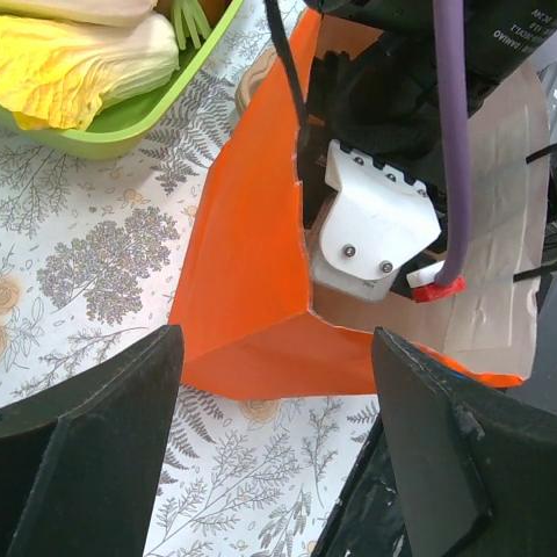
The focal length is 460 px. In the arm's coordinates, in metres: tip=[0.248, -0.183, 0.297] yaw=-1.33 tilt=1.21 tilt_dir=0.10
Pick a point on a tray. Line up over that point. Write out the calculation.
Tray: at (123, 132)
Where the gripper would land: (172, 394)
Error right in the picture ≈ -0.063 m
Error up in the picture ≈ 0.194 m
Picture right, in the arm's axes = (cos(yaw), sin(yaw)) = (cos(-1.33), sin(-1.33)) = (0.238, -0.971)
Picture up, in the arm's axes = (-sin(yaw), cos(yaw)) = (0.971, 0.238)
Move = error right · picture right + error up · picture up = -0.063 · (0.238, -0.971) + 0.194 · (0.971, 0.238) = (0.173, 0.107) m
Target = tip + move = (0.248, -0.183) + (0.173, 0.107) = (0.421, -0.076) m
Length of the move = √(0.173² + 0.107²) = 0.203 m
Lined up to begin with (within 0.02 m)? 0.203 ≥ 0.02, so no
